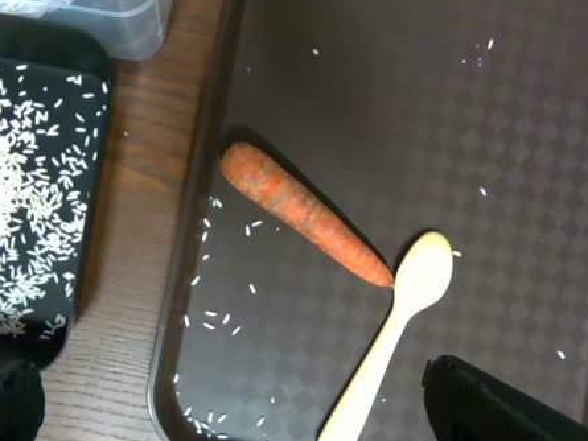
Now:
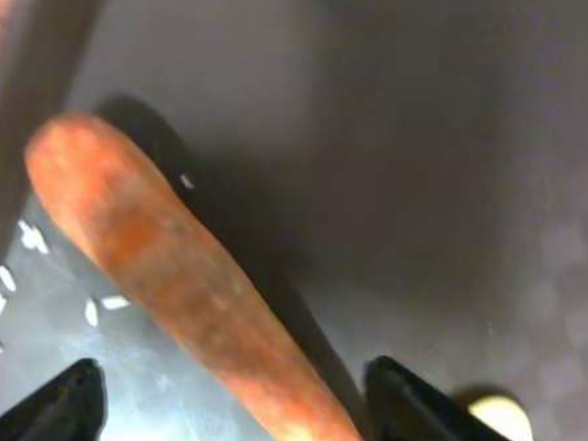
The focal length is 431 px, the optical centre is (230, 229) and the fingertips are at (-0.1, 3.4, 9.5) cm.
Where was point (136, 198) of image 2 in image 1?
[271, 168]
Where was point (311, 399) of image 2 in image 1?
[352, 238]
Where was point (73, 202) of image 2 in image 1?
[249, 173]
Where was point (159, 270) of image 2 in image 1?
[285, 193]
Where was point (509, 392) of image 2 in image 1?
[436, 229]
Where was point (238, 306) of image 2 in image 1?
[316, 204]
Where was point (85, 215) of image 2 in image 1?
[254, 178]
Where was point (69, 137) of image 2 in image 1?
[242, 150]
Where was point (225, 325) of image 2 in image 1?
[313, 211]
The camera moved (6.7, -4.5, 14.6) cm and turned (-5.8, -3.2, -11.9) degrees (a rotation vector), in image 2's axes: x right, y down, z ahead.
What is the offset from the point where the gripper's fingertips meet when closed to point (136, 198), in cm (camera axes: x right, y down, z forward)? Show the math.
Match in image 1: (271, 168)
Lens distortion: small
Without the rotation = (271, 168) rotated by (5.8, 3.2, 11.9) degrees = (313, 135)
Parallax in x = 313 - 136 = 177 px
Pixels from centre = 313 - 230 = 83 px
Depth = (focal length × move right - pixels from centre × move ahead) / parallax = (431 × 6.7 - 83 × 14.6) / 177 = (2887.7 - 1211.8) / 177 = 1675.9 / 177 = 9.5 cm
Right of the camera = (x - centre x) × depth / focal length = (136 - 230) × 9.5 / 431 = -2.1 cm
Down from the camera = (y - centre y) × depth / focal length = (198 - 229) × 9.5 / 431 = -0.7 cm
From the fingertips = (right, down, depth) - fingertips = (-2.1, -0.7, 9.5) - (-0.1, 3.4, 9.5) = (-2.0, -4.1, 0.0) cm
Is that point where the fingertips would close? no
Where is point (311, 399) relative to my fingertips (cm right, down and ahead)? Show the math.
Match in image 1: (352, 238)
Lens distortion: small
Without the rotation = (352, 238) rotated by (5.8, 3.2, 11.9) degrees = (378, 222)
Parallax in y = 222 - 399 = -177 px
Pixels from centre = 222 - 229 = -7 px
Depth = (focal length × move down - pixels from centre × move ahead) / parallax = (431 × (-4.5) - (-7) × 14.6) / (-177) = (-1939.5 - (-102.2)) / (-177) = -1837.3 / (-177) = 10.4 cm
Right of the camera = (x - centre x) × depth / focal length = (311 - 230) × 10.4 / 431 = 2.0 cm
Down from the camera = (y - centre y) × depth / focal length = (399 - 229) × 10.4 / 431 = 4.1 cm
From the fingertips = (right, down, depth) - fingertips = (2.0, 4.1, 10.4) - (-0.1, 3.4, 9.5) = (2.1, 0.7, 0.9) cm
Is that point where the fingertips would close? maybe
